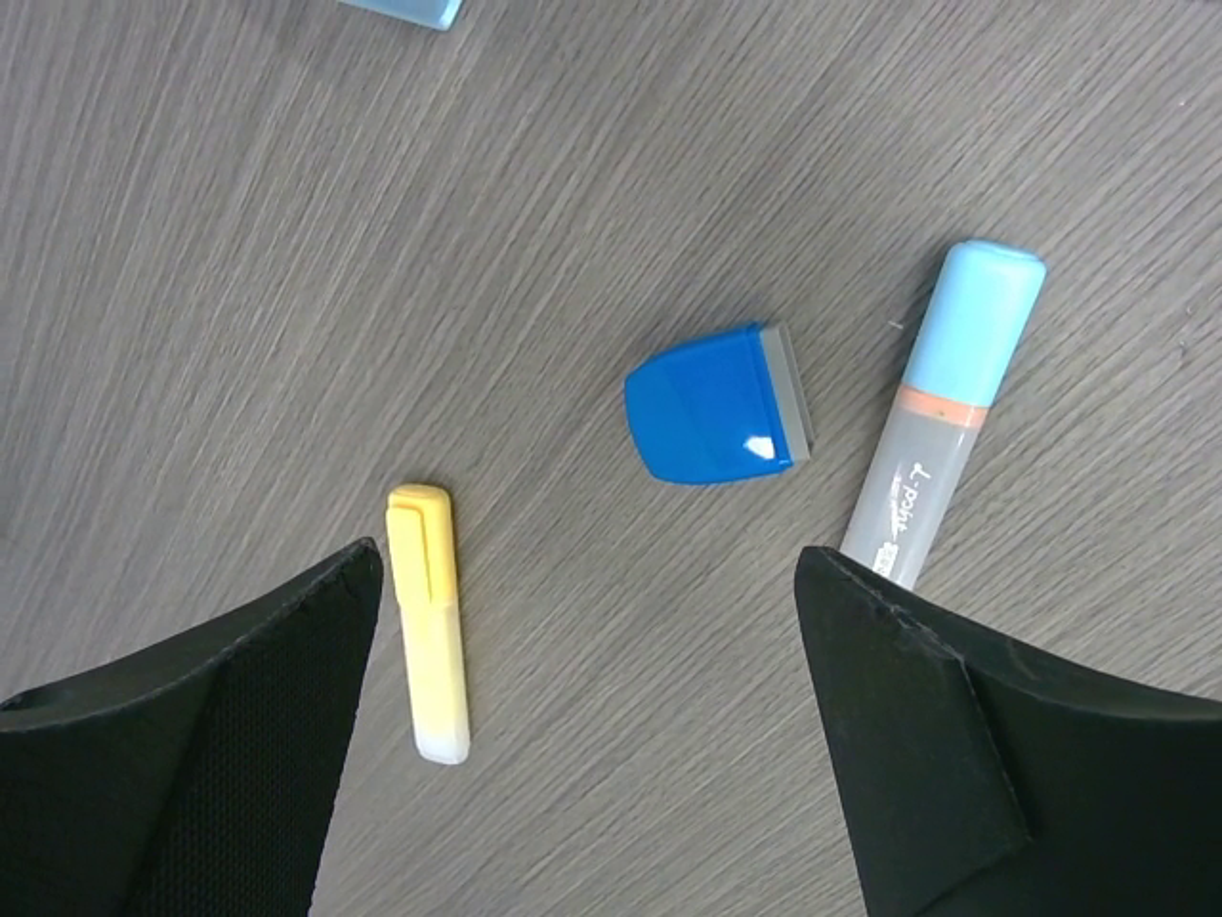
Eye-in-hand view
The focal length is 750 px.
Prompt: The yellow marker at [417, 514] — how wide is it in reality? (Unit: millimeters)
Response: 21 mm

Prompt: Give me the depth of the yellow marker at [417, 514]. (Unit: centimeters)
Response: 26.8 cm

